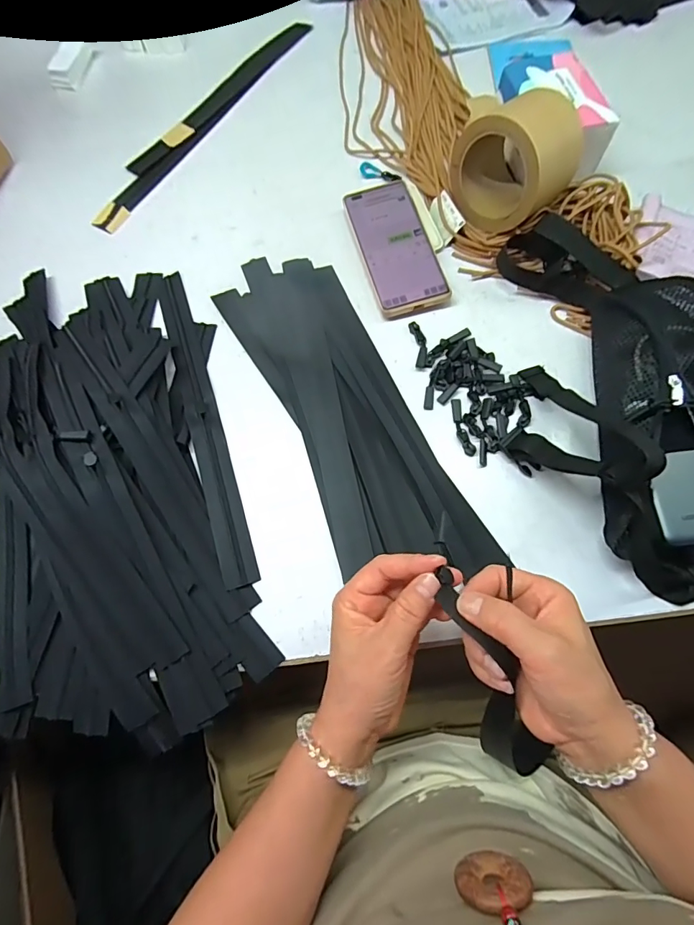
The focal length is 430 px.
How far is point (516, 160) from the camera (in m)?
0.407
